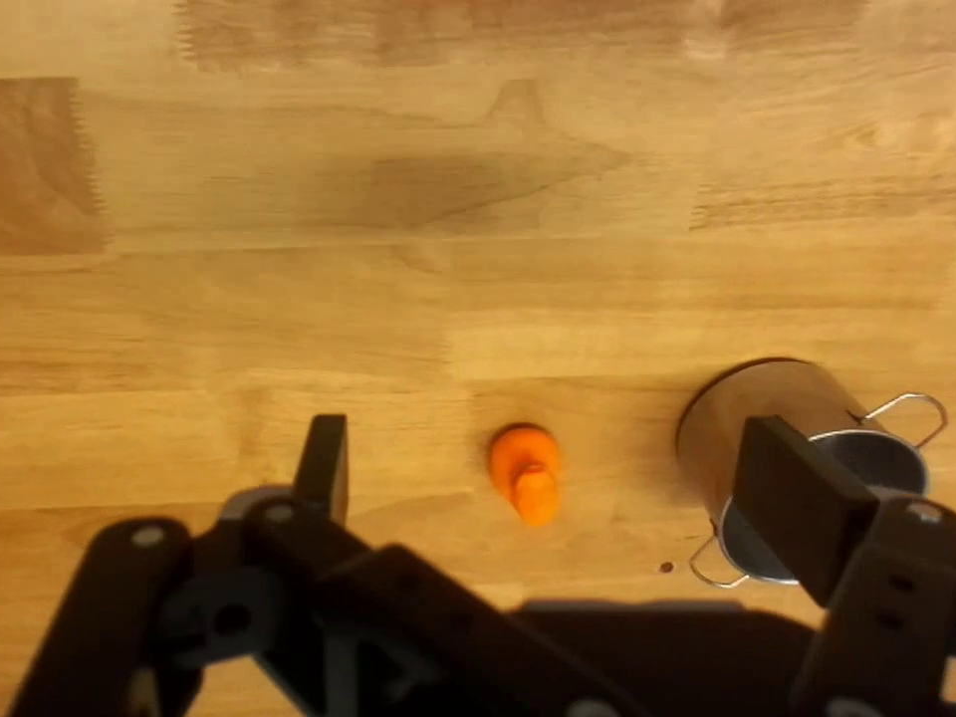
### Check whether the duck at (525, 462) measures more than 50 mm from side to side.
No

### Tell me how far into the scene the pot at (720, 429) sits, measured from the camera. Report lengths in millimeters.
351

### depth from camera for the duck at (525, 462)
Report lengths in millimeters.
373

